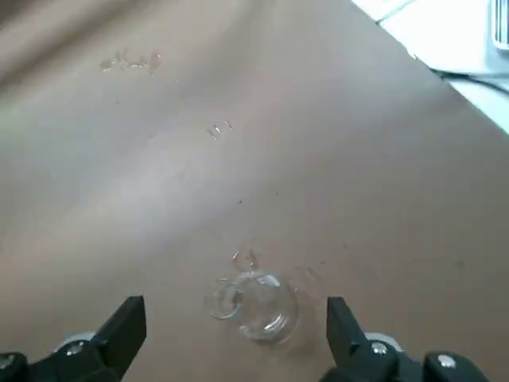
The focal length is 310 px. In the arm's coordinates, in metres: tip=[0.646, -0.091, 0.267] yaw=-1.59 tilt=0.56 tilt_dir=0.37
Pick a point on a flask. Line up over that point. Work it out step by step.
Flask: pixel (264, 305)
Going straight down, the gripper lands at: (298, 312)
Offset right in the image ≈ -0.044 m
Offset up in the image ≈ 0.009 m
Image right, in the arm's axes = (cos(yaw), sin(yaw)) = (cos(-1.59), sin(-1.59)) = (-0.019, -1.000)
Image up, in the arm's axes = (-sin(yaw), cos(yaw)) = (1.000, -0.019)
Move = offset right * image right + offset up * image up = -0.044 * (-0.019, -1.000) + 0.009 * (1.000, -0.019) = (0.010, 0.044) m
Target = tip + move = (0.646, -0.091) + (0.010, 0.044) = (0.656, -0.047) m
Distance to move = sqrt(0.010^2 + 0.044^2) = 0.045 m
Lined up to begin with (within 0.02 m)? 0.045 >= 0.02, so no
